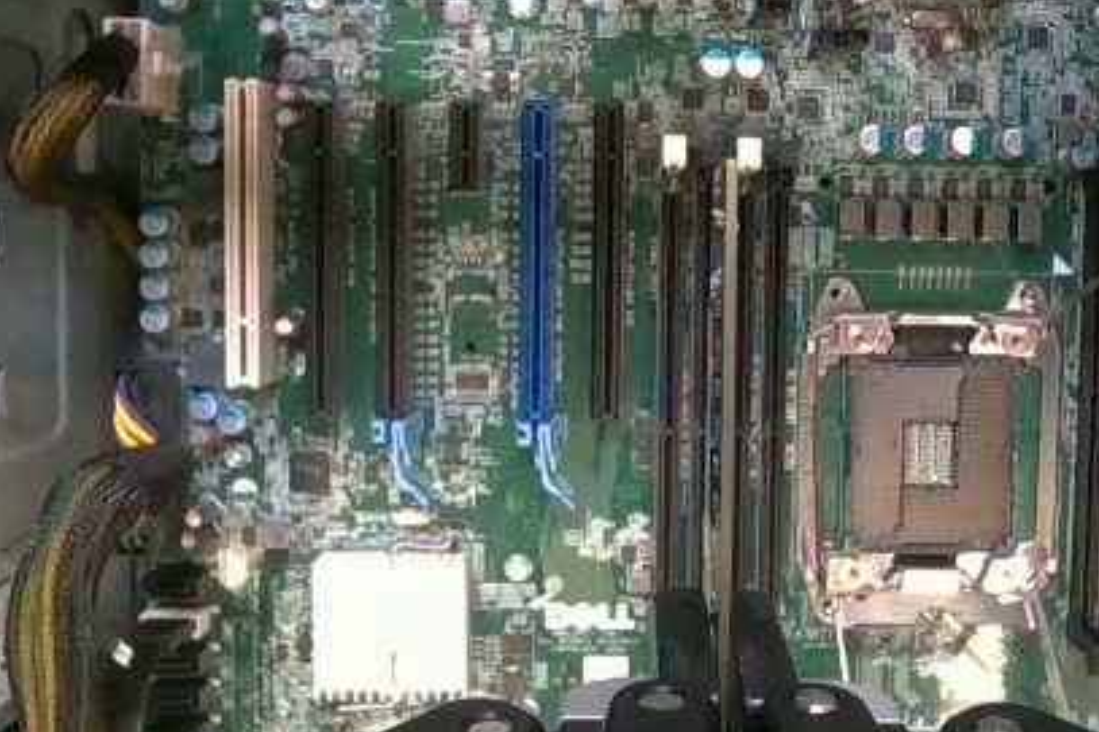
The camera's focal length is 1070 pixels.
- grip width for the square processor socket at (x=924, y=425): 1.9 inches.
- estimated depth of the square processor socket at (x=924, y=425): 12.3 inches.
